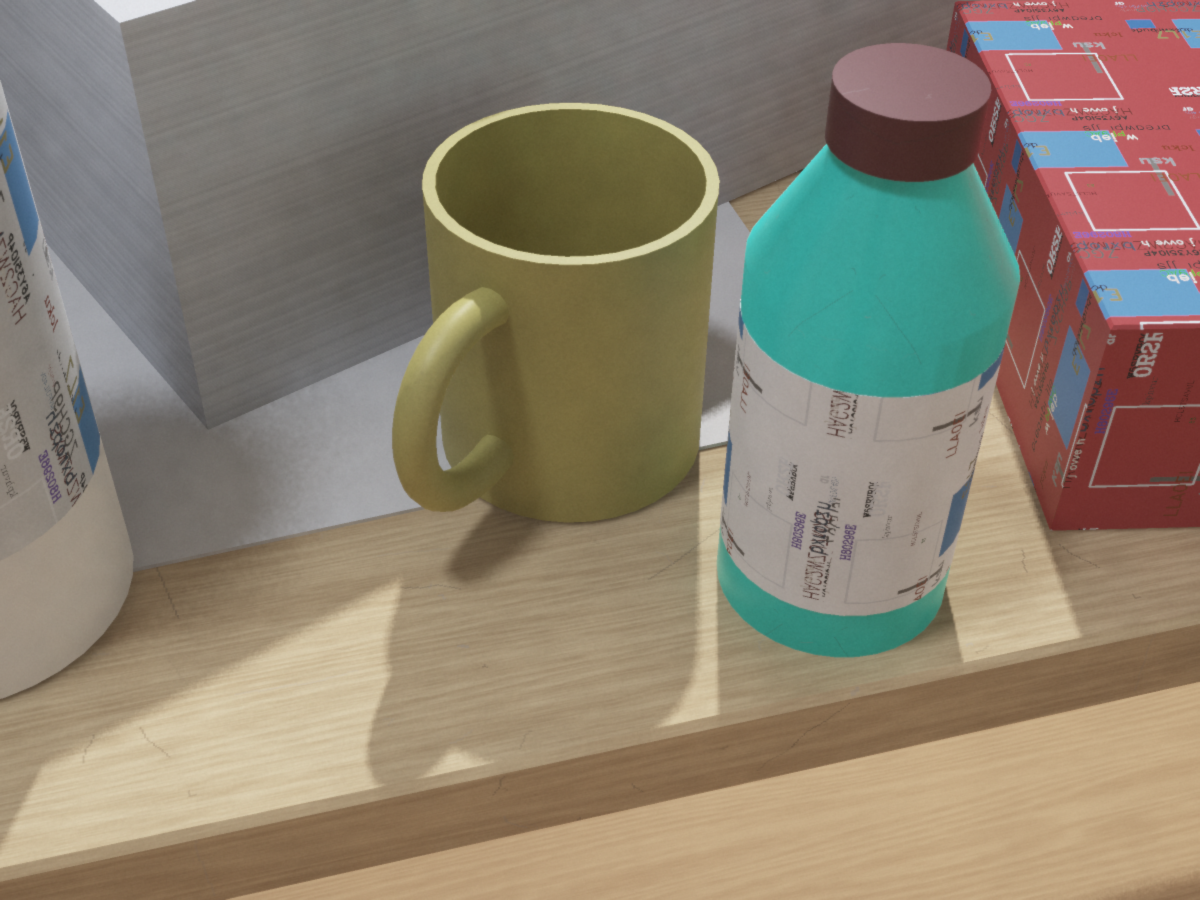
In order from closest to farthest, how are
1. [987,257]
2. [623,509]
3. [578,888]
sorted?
[987,257] → [623,509] → [578,888]

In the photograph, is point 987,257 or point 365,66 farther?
point 365,66

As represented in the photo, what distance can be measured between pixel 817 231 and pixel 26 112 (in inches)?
9.88

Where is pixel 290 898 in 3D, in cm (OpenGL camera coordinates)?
(-22.5, -32.6, -110.5)

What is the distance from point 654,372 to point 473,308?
51 mm

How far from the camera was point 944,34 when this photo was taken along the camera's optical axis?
0.525 m

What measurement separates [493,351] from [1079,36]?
0.215m

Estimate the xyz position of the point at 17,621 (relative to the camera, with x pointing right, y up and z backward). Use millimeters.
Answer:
(-129, -38, -336)

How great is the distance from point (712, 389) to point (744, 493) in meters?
0.090

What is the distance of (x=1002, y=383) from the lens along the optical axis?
1.405 feet

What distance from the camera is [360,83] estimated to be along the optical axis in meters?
0.383

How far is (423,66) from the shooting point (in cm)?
39.3

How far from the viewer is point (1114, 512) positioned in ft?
1.271

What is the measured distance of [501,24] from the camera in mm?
401

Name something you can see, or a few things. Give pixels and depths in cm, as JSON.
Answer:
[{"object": "bottle", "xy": [866, 362], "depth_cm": 30.0}]

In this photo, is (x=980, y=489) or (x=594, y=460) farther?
(x=980, y=489)

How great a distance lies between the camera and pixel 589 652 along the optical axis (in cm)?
36.0

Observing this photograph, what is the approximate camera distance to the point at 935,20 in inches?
20.37
